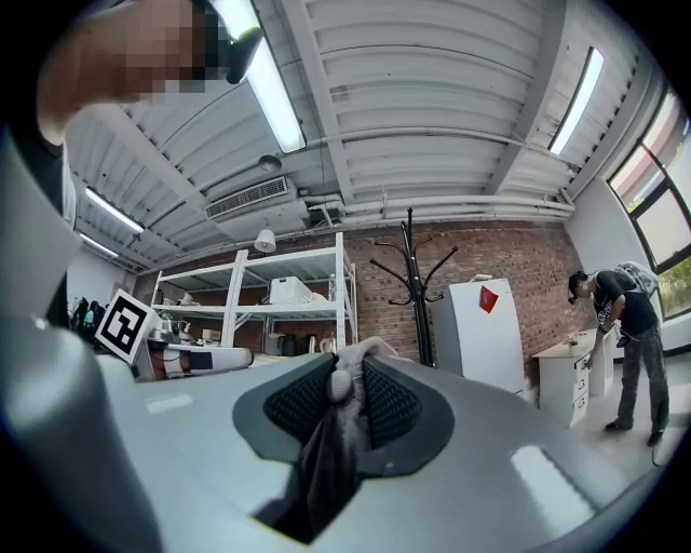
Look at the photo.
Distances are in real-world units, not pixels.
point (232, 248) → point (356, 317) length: 2.2 m
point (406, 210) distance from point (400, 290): 0.9 m
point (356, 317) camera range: 1.6 m
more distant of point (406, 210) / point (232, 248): point (232, 248)
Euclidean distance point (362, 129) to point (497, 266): 2.1 m
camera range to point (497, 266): 1.5 m
